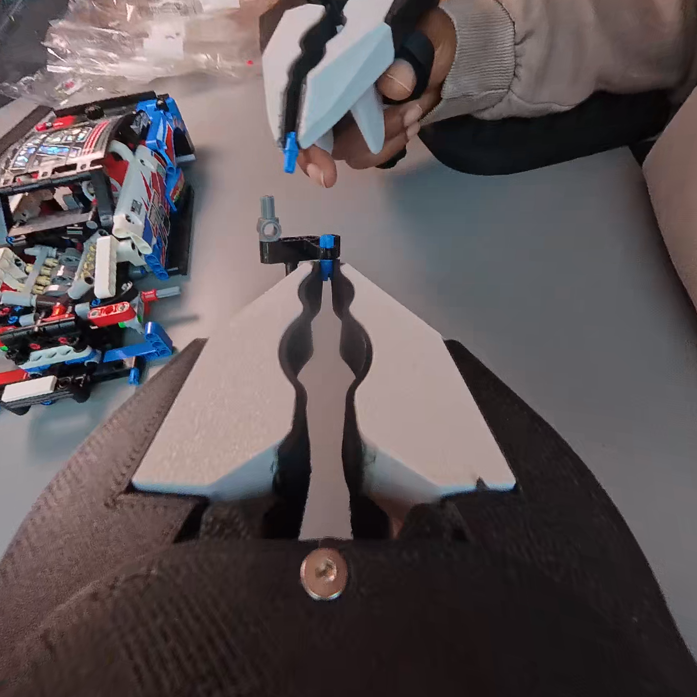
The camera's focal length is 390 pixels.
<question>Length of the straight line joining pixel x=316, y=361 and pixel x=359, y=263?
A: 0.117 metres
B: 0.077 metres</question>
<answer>B</answer>
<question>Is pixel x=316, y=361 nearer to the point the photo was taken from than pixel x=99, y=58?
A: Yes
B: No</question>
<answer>A</answer>
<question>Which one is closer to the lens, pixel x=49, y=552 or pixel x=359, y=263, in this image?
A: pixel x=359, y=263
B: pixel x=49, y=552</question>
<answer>B</answer>
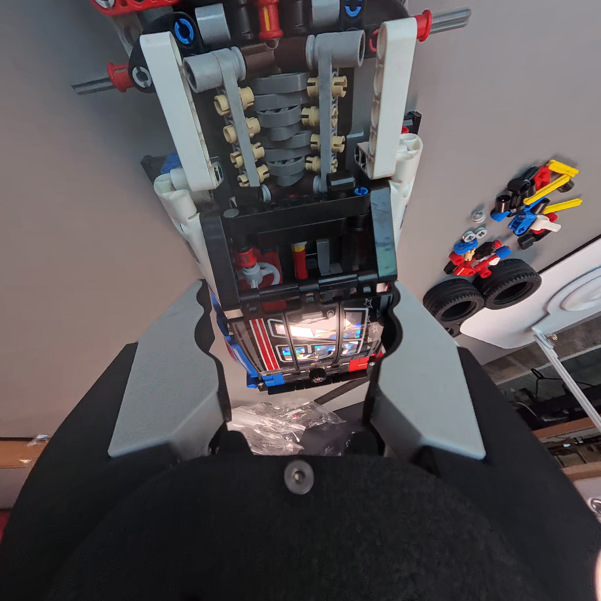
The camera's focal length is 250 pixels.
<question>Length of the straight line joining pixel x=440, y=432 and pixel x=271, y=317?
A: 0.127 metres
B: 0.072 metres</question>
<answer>B</answer>
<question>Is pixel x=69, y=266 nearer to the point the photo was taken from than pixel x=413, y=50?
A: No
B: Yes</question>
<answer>A</answer>
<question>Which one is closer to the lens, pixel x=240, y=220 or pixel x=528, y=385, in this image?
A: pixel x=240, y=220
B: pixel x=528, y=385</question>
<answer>A</answer>
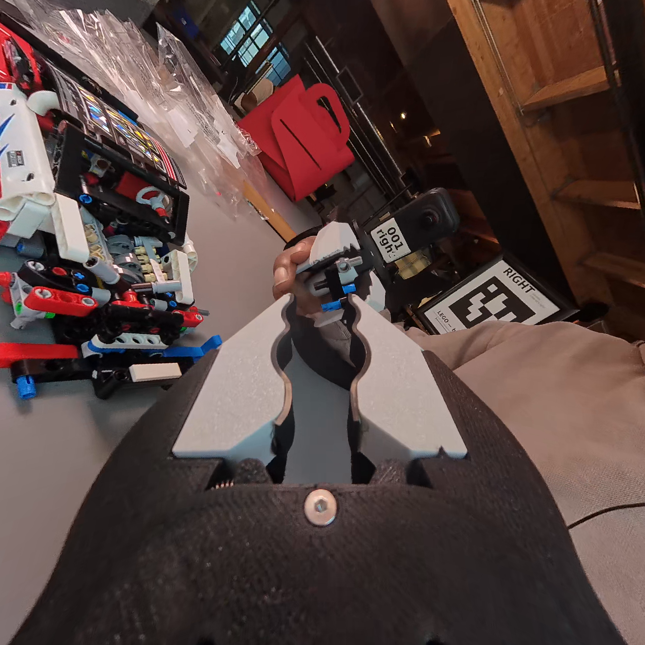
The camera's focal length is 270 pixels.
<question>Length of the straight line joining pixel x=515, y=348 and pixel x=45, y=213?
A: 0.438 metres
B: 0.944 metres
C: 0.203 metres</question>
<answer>A</answer>
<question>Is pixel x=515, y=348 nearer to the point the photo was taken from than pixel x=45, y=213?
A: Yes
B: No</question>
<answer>B</answer>
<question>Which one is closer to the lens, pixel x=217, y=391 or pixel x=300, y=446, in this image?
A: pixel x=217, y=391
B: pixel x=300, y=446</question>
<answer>A</answer>
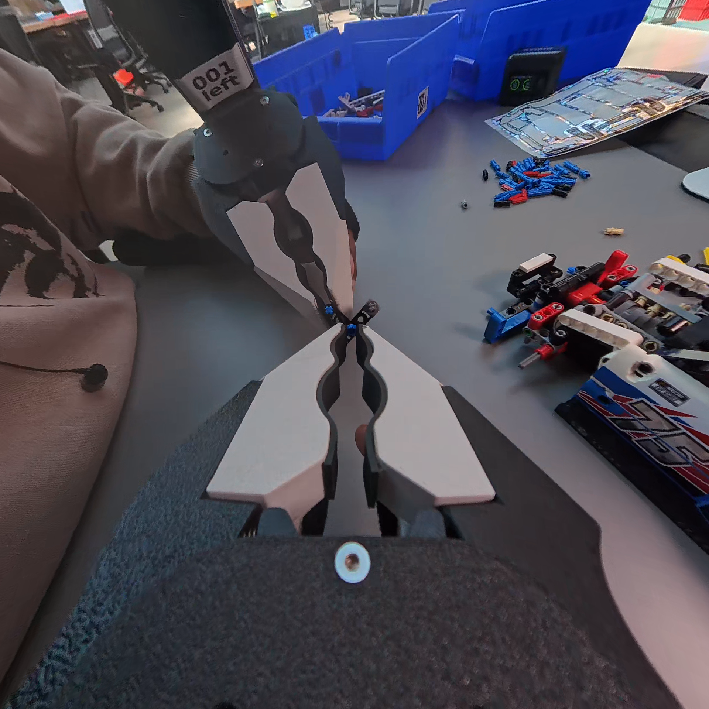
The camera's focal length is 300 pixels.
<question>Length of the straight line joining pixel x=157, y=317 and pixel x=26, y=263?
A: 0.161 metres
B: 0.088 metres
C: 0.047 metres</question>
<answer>B</answer>
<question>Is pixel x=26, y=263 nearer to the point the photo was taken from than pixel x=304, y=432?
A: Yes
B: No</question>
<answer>B</answer>
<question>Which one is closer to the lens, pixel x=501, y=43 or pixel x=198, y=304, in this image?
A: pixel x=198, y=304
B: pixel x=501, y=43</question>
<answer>A</answer>
